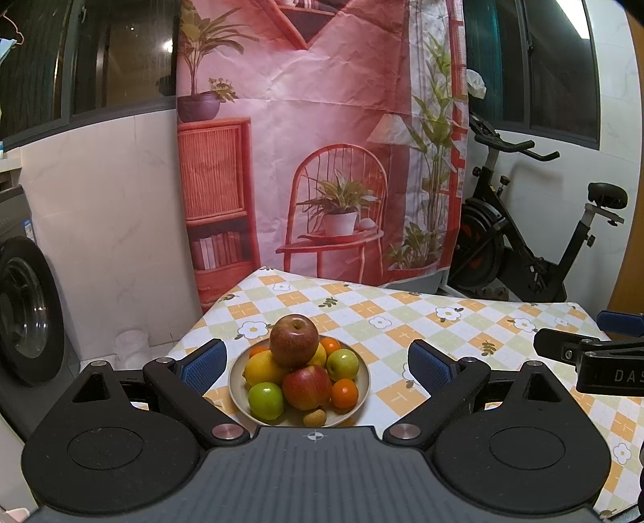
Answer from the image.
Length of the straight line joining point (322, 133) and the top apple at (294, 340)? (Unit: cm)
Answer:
Straight line: 78.1 centimetres.
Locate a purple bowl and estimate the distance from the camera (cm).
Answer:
I don't see the purple bowl anywhere in the frame.
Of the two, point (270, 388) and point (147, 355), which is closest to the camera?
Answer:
Should be point (270, 388).
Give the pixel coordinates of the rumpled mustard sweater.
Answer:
I don't see the rumpled mustard sweater anywhere in the frame.
